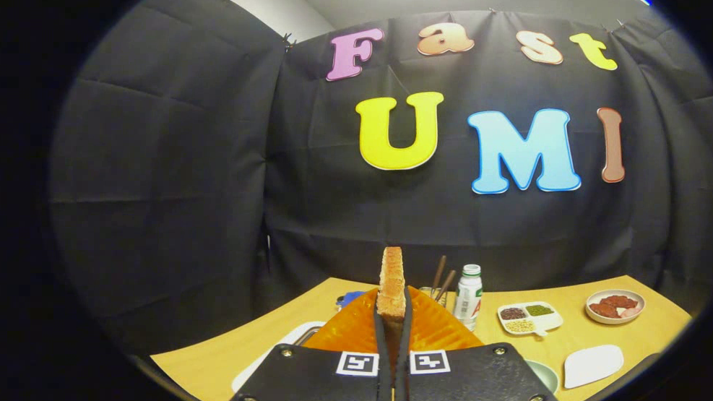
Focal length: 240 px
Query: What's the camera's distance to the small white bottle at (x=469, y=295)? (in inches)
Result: About 15.8 inches from the camera.
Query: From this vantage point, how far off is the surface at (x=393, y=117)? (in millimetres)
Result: Close to 762 millimetres.
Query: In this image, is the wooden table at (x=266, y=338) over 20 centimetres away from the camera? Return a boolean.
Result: true
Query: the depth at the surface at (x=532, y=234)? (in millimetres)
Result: Estimated at 557 millimetres.
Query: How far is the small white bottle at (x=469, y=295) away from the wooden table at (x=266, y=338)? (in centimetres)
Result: Close to 46.4 centimetres.
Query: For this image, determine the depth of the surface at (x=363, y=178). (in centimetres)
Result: 80.4 centimetres, roughly.
